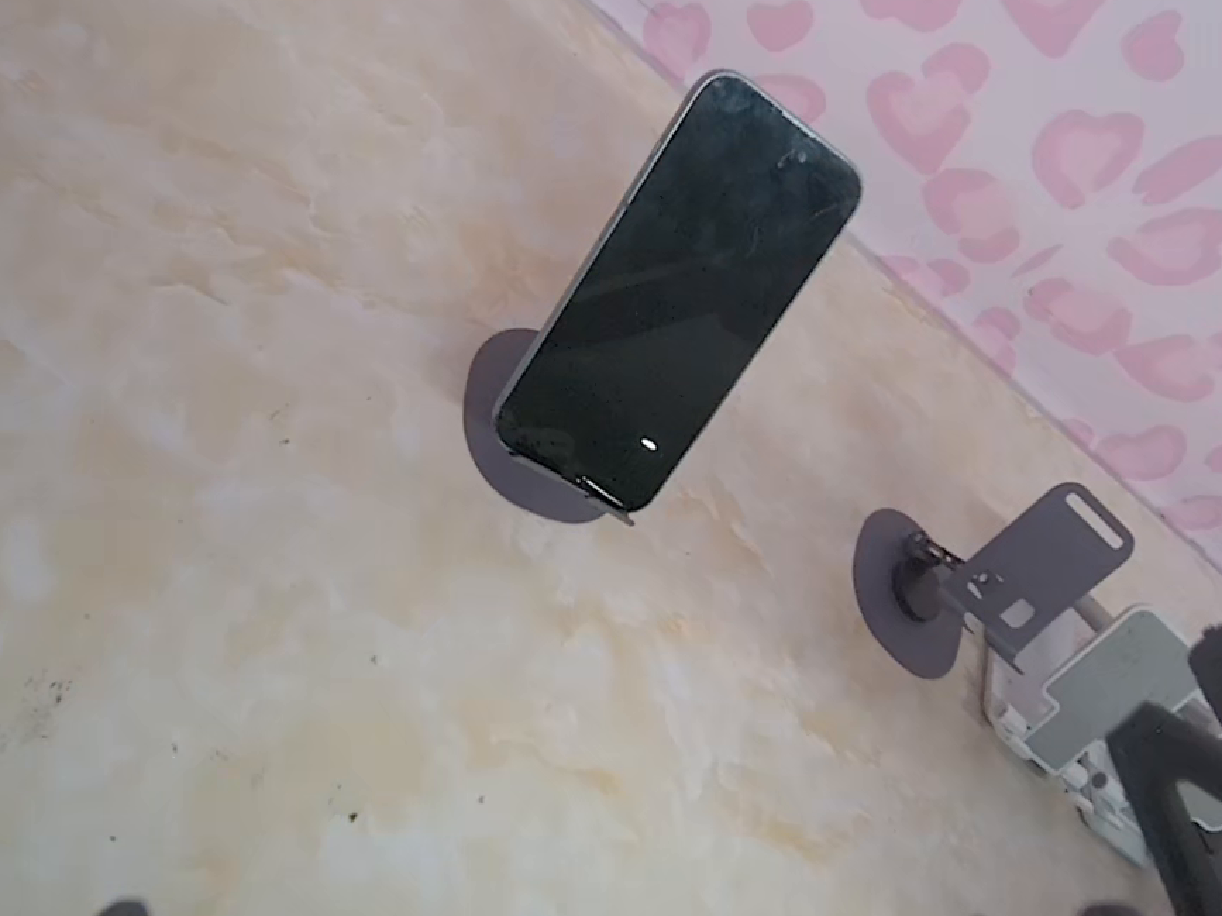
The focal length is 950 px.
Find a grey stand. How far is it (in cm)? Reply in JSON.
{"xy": [1063, 544], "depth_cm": 44.5}
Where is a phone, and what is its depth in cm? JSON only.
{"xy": [735, 210], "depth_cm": 32.3}
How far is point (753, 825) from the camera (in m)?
0.398
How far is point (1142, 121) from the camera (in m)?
0.542
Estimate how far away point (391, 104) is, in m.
0.434
